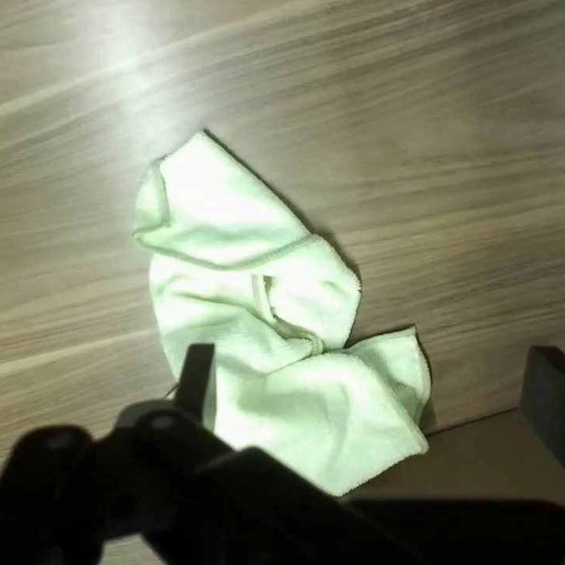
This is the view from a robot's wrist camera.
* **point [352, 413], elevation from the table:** 1.7 inches.
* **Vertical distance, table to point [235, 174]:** 0.7 inches.
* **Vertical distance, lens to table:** 15.0 inches.
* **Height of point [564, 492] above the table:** 3.5 inches.
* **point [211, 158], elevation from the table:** 0.6 inches.
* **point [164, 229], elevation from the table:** 1.2 inches.
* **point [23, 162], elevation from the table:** 0.0 inches.
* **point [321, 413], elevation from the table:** 2.3 inches.
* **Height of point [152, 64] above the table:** 0.0 inches.
